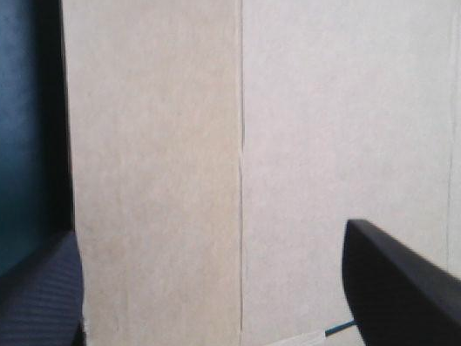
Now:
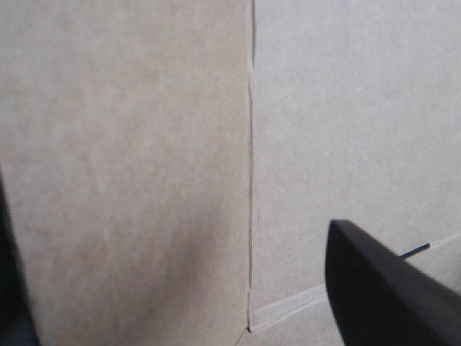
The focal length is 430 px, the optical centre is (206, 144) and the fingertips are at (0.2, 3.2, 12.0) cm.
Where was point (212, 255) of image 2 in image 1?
[204, 286]
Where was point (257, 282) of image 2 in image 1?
[247, 326]
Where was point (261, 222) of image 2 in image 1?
[249, 273]
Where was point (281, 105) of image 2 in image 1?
[262, 180]
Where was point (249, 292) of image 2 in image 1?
[240, 334]
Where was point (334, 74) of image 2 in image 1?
[300, 159]
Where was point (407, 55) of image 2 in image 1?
[356, 148]
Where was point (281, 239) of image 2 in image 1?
[266, 289]
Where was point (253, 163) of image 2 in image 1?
[242, 223]
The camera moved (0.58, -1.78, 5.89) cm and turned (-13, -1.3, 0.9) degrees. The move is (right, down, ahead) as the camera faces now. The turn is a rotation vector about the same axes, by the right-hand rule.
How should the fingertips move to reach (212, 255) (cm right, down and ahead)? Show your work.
Match in image 1: (204, 286)
Lens distortion: small
Without the rotation = (204, 286) rotated by (13, 1.3, -0.9) degrees = (215, 184)
Shift in y = 184 - 255 = -71 px
Pixels from centre = 184 - 144 = 40 px
Depth = (focal length * move down - pixels from centre * move ahead) / shift = (430 * (-1.78) - 40 * 5.89) / (-71) = (-765.4 - 235.6) / (-71) = -1001 / (-71) = 14.1 cm
Right of the camera = (x - centre x) * depth / focal length = (212 - 206) * 14.1 / 430 = 0.2 cm
Down from the camera = (y - centre y) * depth / focal length = (255 - 144) * 14.1 / 430 = 3.6 cm
Offset = (right, down, depth) - fingertips = (0.2, 3.6, 14.1) - (0.2, 3.2, 12.0) = (0.0, 0.4, 2.1) cm
Would closing now pinch that exact spot? no
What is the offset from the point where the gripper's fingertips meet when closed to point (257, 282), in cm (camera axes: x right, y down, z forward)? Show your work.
Match in image 1: (247, 326)
Lens distortion: small
Without the rotation = (247, 326) rotated by (13, 1.3, -0.9) degrees = (256, 219)
Shift in y = 219 - 282 = -63 px
Pixels from centre = 219 - 144 = 75 px
Depth = (focal length * move down - pixels from centre * move ahead) / shift = (430 * (-1.78) - 75 * 5.89) / (-63) = (-765.4 - 441.75) / (-63) = -1207.15 / (-63) = 19.2 cm
Right of the camera = (x - centre x) * depth / focal length = (257 - 206) * 19.2 / 430 = 2.3 cm
Down from the camera = (y - centre y) * depth / focal length = (282 - 144) * 19.2 / 430 = 6.2 cm
Offset = (right, down, depth) - fingertips = (2.3, 6.2, 19.2) - (0.2, 3.2, 12.0) = (2.1, 3.0, 7.2) cm
Would closing now pinch that exact spot? no
